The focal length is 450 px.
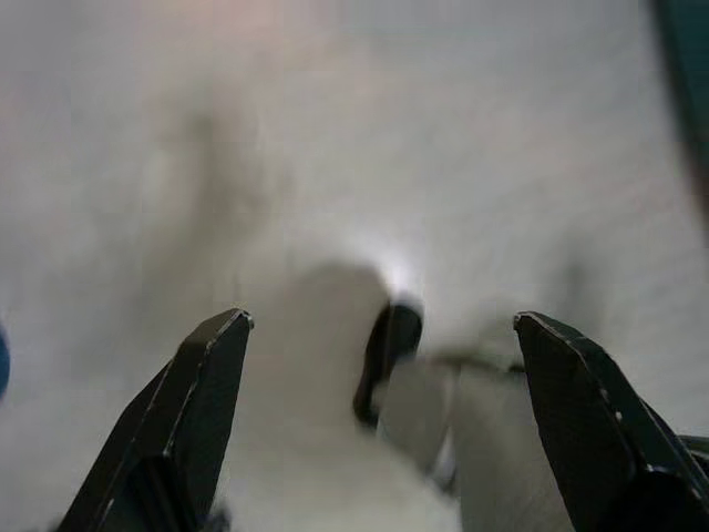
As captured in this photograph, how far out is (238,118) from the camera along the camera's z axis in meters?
0.576

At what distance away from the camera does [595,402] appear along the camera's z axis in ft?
0.249

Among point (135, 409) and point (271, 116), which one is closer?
point (135, 409)

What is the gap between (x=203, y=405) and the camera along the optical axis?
0.078 m

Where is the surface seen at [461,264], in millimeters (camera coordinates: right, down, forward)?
(140, -1, 615)

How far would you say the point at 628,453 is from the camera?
0.068m

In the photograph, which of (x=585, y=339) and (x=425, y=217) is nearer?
(x=585, y=339)

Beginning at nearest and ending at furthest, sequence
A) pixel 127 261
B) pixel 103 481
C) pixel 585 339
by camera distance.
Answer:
pixel 103 481
pixel 585 339
pixel 127 261

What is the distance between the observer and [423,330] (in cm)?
60.4

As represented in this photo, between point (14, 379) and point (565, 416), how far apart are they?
0.675 m

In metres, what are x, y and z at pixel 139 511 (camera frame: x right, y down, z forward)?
(-0.032, 0.036, 0.066)

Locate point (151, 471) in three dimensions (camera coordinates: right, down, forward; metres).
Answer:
(-0.031, 0.030, 0.066)

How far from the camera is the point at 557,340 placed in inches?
3.63

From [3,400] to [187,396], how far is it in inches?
25.68

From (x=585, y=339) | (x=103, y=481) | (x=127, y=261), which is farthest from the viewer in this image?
(x=127, y=261)

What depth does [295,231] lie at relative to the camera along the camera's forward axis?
588 mm

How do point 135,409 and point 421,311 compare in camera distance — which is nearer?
point 135,409

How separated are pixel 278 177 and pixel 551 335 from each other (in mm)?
522

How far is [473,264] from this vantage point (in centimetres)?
61.9

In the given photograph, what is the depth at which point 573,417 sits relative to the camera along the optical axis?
0.268 feet

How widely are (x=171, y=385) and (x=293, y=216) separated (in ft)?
1.706

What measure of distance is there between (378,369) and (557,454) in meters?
0.518
